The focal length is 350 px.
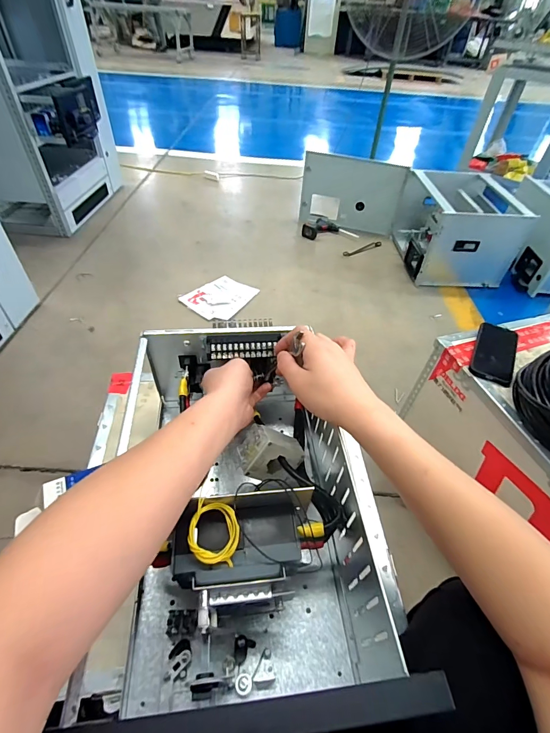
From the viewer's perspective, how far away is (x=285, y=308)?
1553 millimetres

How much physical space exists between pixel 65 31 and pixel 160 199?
33.62 inches

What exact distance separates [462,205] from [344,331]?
97.6 cm

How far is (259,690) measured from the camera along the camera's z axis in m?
0.37

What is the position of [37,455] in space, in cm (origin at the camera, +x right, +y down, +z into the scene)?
(-69.6, 26.1, 103.7)

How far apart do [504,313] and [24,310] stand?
2053 mm

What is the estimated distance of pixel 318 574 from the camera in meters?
0.45

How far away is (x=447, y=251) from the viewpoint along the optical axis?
5.494ft

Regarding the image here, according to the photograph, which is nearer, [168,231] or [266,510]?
[266,510]

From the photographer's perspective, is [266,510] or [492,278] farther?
[492,278]

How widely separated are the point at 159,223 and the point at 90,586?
2213mm

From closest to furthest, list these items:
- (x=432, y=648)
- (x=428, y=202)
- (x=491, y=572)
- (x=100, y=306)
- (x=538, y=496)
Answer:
(x=491, y=572) < (x=432, y=648) < (x=538, y=496) < (x=100, y=306) < (x=428, y=202)

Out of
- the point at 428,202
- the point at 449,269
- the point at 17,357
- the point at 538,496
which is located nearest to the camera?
the point at 538,496

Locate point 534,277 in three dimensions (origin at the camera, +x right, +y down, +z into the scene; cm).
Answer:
(127.1, -43.6, 173.2)

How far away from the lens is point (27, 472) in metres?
1.01

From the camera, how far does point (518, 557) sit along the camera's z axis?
30.1cm

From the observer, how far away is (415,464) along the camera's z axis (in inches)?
13.78

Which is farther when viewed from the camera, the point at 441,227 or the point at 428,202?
the point at 428,202

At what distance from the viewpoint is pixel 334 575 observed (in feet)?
1.47

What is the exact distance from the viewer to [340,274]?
194.7cm

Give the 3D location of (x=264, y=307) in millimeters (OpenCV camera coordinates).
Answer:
(-48, -260, 1570)

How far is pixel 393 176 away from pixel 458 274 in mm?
679

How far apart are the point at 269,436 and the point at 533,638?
0.30 meters
